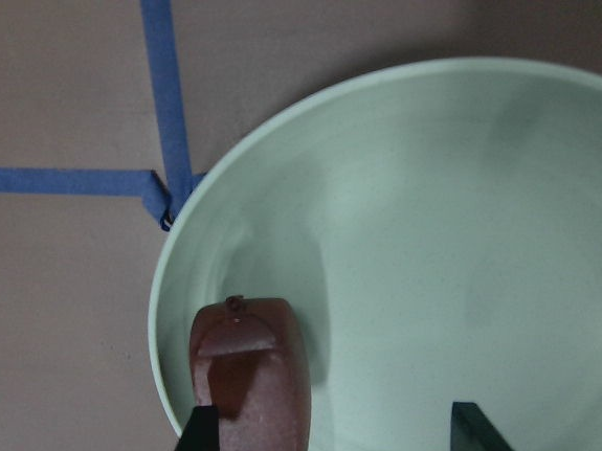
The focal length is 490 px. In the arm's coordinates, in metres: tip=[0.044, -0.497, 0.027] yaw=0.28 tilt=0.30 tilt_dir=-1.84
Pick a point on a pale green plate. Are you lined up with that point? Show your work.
Pale green plate: pixel (432, 208)
Spot straight below the gripper: (339, 368)
Offset right in the picture ≈ 0.030 m
Offset up in the picture ≈ 0.066 m
Picture right, in the arm's axes = (cos(yaw), sin(yaw)) = (cos(0.28), sin(0.28)) = (0.961, 0.276)
Picture up, in the arm's axes = (-sin(yaw), cos(yaw)) = (-0.276, 0.961)
Move = offset right × picture right + offset up × picture up = 0.030 × (0.961, 0.276) + 0.066 × (-0.276, 0.961) = (0.011, 0.072) m
New position = tip + move = (0.044, -0.497) + (0.011, 0.072) = (0.055, -0.425) m
Length of the move = √(0.011² + 0.072²) = 0.073 m
Lined up (within 0.02 m)? 0.073 ≥ 0.02, so no
